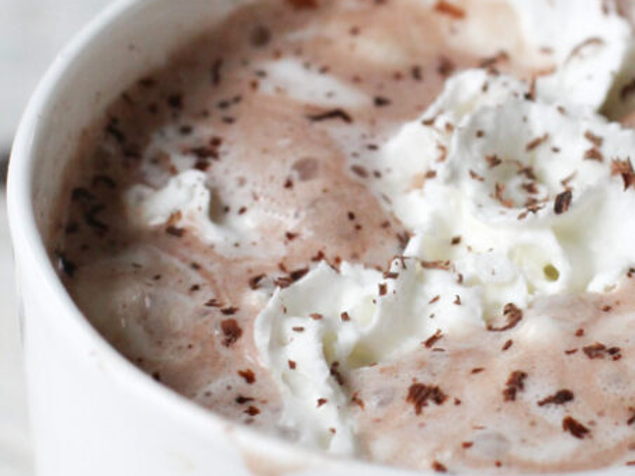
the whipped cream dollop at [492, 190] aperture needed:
2.5 cm.
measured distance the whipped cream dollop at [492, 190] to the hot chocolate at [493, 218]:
0.5 cm.
